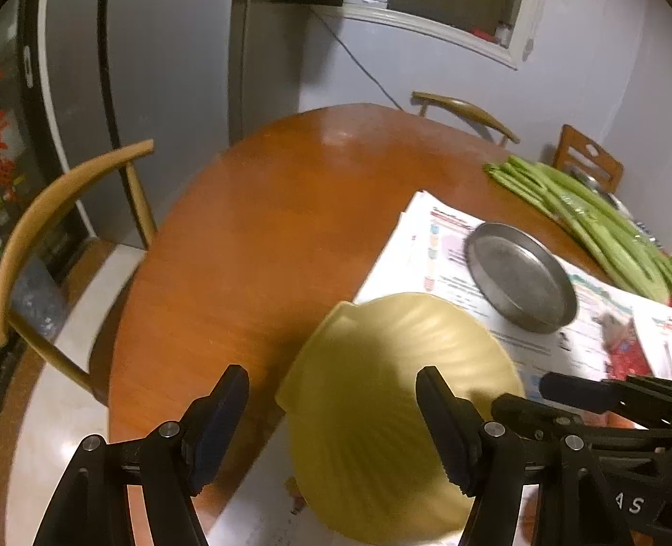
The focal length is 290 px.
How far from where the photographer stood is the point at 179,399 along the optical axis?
0.465 ft

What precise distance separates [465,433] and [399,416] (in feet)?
0.199

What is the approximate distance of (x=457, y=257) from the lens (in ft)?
0.865

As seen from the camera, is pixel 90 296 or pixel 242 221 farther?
pixel 90 296

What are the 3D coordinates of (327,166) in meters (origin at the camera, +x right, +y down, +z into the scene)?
(-0.010, -0.132, 0.345)

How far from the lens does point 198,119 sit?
2.186 ft

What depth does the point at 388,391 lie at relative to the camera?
133mm

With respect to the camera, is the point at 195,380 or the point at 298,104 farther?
the point at 298,104

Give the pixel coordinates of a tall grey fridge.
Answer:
(170, 63)

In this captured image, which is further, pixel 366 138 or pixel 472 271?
pixel 366 138

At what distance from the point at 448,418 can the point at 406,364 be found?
0.212 ft

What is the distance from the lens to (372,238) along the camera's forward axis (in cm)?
26.2

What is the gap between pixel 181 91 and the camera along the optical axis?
60.6cm

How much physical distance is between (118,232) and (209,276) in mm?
1380

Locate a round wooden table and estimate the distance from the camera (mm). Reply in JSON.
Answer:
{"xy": [265, 234], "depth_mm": 245}

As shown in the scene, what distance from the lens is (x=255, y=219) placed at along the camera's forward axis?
25.7 cm

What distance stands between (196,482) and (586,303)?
1.286 feet

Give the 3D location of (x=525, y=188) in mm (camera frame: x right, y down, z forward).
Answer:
(292, -135, 372)

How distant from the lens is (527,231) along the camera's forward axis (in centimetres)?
33.1
